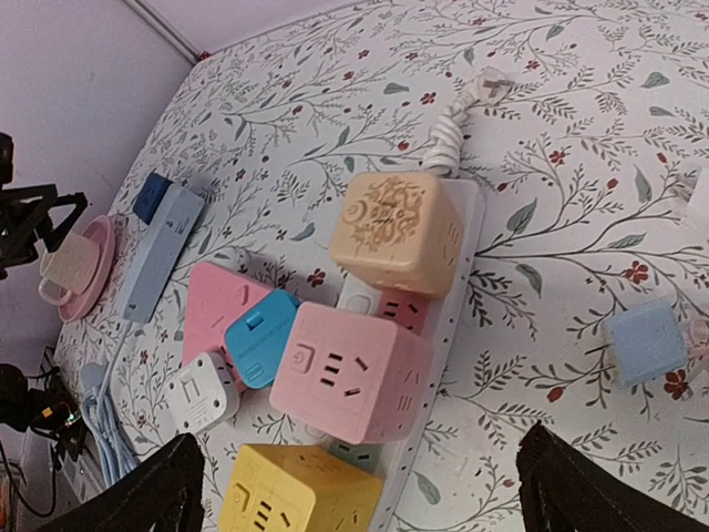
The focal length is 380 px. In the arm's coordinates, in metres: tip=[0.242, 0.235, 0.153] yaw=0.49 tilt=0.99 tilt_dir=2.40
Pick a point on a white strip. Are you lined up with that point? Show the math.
White strip: at (453, 316)
Spot straight below the gripper: (470, 441)
Gap right in the picture ≈ 0.000 m
Gap up in the picture ≈ 0.079 m
Picture right, in the arm's axes = (cos(yaw), sin(yaw)) = (cos(0.49), sin(0.49)) = (0.882, 0.471)
Picture up, in the arm's axes = (-sin(yaw), cos(yaw)) = (-0.471, 0.882)
Move = gap right * picture right + gap up * picture up = 0.000 * (0.882, 0.471) + 0.079 * (-0.471, 0.882) = (-0.037, 0.070) m
Goal = tip + move = (0.242, 0.235) + (-0.037, 0.070) = (0.205, 0.305) m
Distance to move = sqrt((-0.037)^2 + 0.070^2) = 0.079 m
Lined up (within 0.02 m)? 0.079 >= 0.02, so no
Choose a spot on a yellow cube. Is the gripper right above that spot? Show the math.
Yellow cube: at (305, 493)
Spot straight below the gripper: (470, 441)
Gap right in the picture ≈ -0.055 m
Gap up in the picture ≈ -0.020 m
Picture right, in the arm's axes = (cos(yaw), sin(yaw)) = (cos(0.49), sin(0.49)) = (0.882, 0.471)
Picture up, in the arm's axes = (-sin(yaw), cos(yaw)) = (-0.471, 0.882)
Move = gap right * picture right + gap up * picture up = -0.055 * (0.882, 0.471) + (-0.020) * (-0.471, 0.882) = (-0.039, -0.044) m
Goal = tip + move = (0.242, 0.235) + (-0.039, -0.044) = (0.203, 0.191) m
Distance to move = sqrt((-0.039)^2 + (-0.044)^2) = 0.059 m
Lined up (within 0.02 m)? 0.059 >= 0.02, so no
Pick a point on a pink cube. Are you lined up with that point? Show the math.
Pink cube: at (349, 371)
Spot straight below the gripper: (470, 441)
Gap right in the picture ≈ -0.034 m
Gap up in the picture ≈ 0.038 m
Picture right, in the arm's axes = (cos(yaw), sin(yaw)) = (cos(0.49), sin(0.49)) = (0.882, 0.471)
Picture up, in the arm's axes = (-sin(yaw), cos(yaw)) = (-0.471, 0.882)
Move = gap right * picture right + gap up * picture up = -0.034 * (0.882, 0.471) + 0.038 * (-0.471, 0.882) = (-0.048, 0.018) m
Goal = tip + move = (0.242, 0.235) + (-0.048, 0.018) = (0.194, 0.253) m
Distance to move = sqrt((-0.048)^2 + 0.018^2) = 0.051 m
Lined up (within 0.02 m)? 0.051 >= 0.02, so no
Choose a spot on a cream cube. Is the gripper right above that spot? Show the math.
Cream cube: at (393, 233)
Spot straight below the gripper: (470, 441)
Gap right in the picture ≈ -0.008 m
Gap up in the picture ≈ 0.103 m
Picture right, in the arm's axes = (cos(yaw), sin(yaw)) = (cos(0.49), sin(0.49)) = (0.882, 0.471)
Picture up, in the arm's axes = (-sin(yaw), cos(yaw)) = (-0.471, 0.882)
Move = gap right * picture right + gap up * picture up = -0.008 * (0.882, 0.471) + 0.103 * (-0.471, 0.882) = (-0.056, 0.087) m
Goal = tip + move = (0.242, 0.235) + (-0.056, 0.087) = (0.186, 0.322) m
Distance to move = sqrt((-0.056)^2 + 0.087^2) = 0.103 m
Lined up (within 0.02 m)? 0.103 >= 0.02, so no
